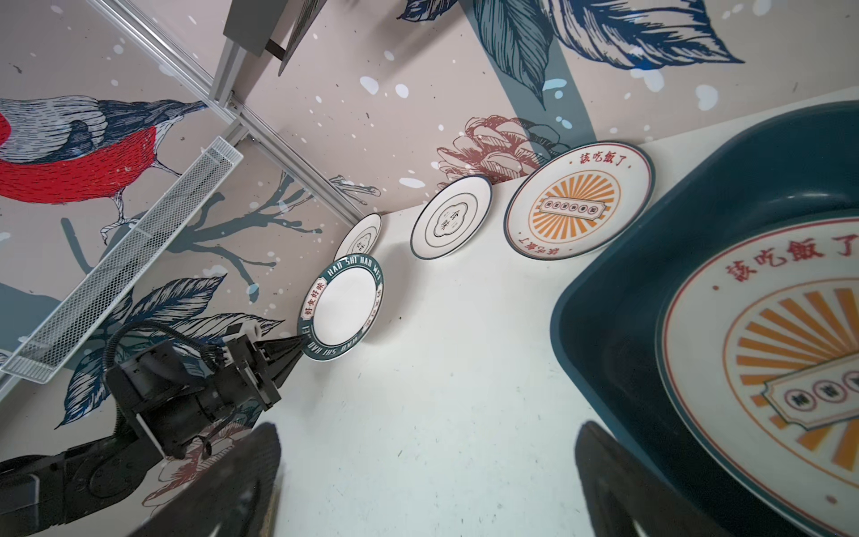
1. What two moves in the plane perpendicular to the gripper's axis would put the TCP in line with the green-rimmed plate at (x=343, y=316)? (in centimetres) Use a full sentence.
The in-plane displacement from the gripper axis to the green-rimmed plate at (x=343, y=316) amounts to 13.9 cm to the left and 21.9 cm down.
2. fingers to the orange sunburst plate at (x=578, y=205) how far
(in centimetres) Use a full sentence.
The orange sunburst plate at (x=578, y=205) sits 36.4 cm from the gripper's fingertips.
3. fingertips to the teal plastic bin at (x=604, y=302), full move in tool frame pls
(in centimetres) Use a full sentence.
Using the gripper's own axes, the move from the fingertips to the teal plastic bin at (x=604, y=302) is 15.4 cm to the right, 5.6 cm down and 15.3 cm forward.
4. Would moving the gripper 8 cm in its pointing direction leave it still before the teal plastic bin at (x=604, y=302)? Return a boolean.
True
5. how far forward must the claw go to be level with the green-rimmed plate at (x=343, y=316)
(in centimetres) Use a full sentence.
Counting only the direction the gripper points, the green-rimmed plate at (x=343, y=316) is ahead of the jaw tips by 36.3 cm.
